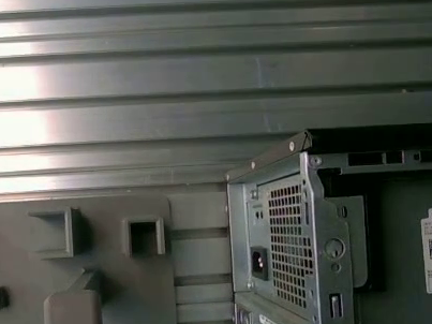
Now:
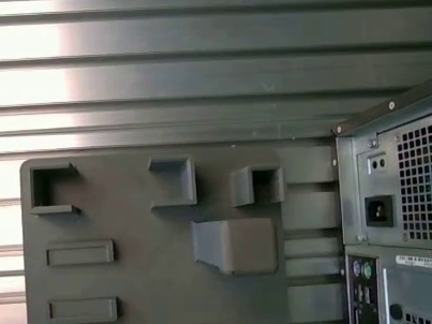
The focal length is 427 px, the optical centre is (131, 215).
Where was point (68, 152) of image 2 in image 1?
out of view
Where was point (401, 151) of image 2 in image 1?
[270, 208]
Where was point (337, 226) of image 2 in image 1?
[229, 273]
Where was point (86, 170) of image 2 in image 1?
out of view
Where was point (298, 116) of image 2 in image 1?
[192, 161]
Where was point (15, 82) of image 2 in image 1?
out of view
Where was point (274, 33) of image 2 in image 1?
[169, 78]
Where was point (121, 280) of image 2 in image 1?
out of view
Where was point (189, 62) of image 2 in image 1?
[82, 108]
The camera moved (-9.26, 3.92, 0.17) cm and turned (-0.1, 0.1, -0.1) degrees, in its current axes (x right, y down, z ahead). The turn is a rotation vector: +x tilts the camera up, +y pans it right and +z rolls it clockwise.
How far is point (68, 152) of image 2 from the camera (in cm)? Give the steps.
Match in image 1: out of view, so can't triangulate
Estimated depth ≈ 36.5 cm
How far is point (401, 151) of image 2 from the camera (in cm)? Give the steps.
Match in image 1: (270, 208)
Lens distortion: small
Corrected for the turn = (270, 208) rotated by (0.1, -0.1, 0.1) degrees = (269, 208)
Parallax in x = 269 − 401 = -132 px
Pixels from centre = 269 − 131 = 138 px
Depth = (focal length × move right − pixels from centre × move ahead) ÷ parallax = (427 × (-9.26) − 138 × 0.17) ÷ (-132) = (-3954.02 − 23.46) ÷ (-132) = -3977.48 ÷ (-132) = 30.1 cm
